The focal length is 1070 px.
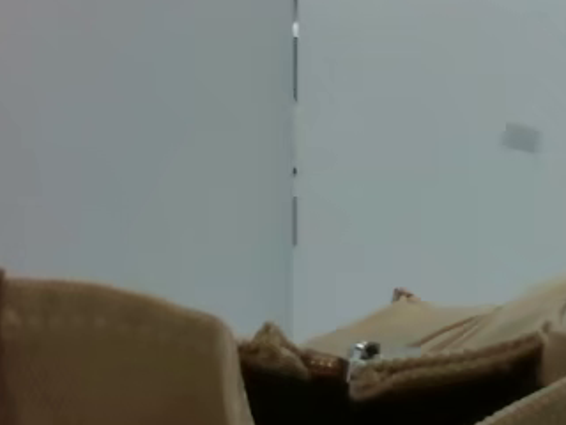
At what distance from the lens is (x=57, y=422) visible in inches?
9.30

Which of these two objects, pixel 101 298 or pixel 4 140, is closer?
pixel 101 298

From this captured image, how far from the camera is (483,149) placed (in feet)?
2.967

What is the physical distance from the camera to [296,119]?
97.2 centimetres

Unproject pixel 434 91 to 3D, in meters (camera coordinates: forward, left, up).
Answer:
(0.915, -0.129, 0.103)

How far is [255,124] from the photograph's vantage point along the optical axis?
0.915 meters

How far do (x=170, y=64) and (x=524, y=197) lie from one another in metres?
0.317

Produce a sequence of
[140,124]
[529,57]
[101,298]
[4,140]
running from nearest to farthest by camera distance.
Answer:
[101,298]
[4,140]
[140,124]
[529,57]

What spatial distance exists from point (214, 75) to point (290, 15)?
0.158 metres

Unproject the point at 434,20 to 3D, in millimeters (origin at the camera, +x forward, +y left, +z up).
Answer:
(909, -128, 162)

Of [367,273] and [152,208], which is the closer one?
[152,208]

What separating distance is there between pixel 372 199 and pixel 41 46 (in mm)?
382

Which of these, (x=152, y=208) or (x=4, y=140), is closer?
(x=4, y=140)

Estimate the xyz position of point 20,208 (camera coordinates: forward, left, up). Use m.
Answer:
(0.632, 0.153, 0.003)

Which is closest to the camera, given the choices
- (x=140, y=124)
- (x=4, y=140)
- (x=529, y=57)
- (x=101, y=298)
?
(x=101, y=298)

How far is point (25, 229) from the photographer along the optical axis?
0.637 m

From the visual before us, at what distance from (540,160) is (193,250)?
29.6 cm

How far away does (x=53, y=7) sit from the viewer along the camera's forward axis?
0.654 meters

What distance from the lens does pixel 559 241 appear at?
886mm

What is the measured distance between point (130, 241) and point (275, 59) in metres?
0.275

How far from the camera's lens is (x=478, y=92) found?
901mm

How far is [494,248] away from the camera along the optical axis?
0.908m

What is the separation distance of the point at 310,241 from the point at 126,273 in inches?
10.44
